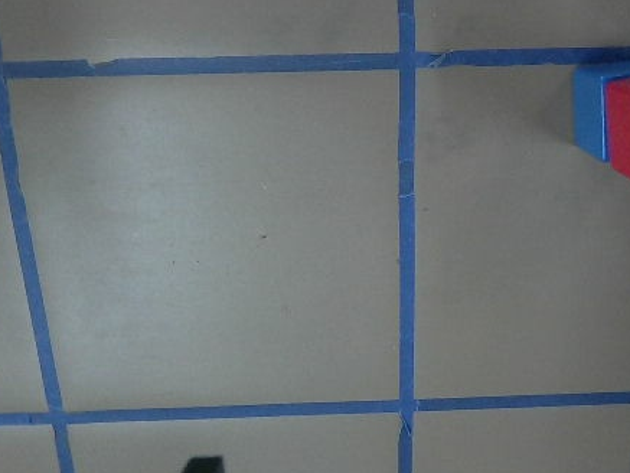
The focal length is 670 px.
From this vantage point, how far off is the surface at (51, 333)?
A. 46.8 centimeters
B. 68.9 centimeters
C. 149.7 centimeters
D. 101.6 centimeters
A
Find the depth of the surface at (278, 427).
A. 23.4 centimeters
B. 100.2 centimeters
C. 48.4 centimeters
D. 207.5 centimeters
C
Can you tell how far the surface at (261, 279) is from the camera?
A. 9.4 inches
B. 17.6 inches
B
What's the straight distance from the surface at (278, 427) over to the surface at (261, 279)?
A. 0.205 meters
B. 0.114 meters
B
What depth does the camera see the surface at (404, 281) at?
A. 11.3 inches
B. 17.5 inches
B
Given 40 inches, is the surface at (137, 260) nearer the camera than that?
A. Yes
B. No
A
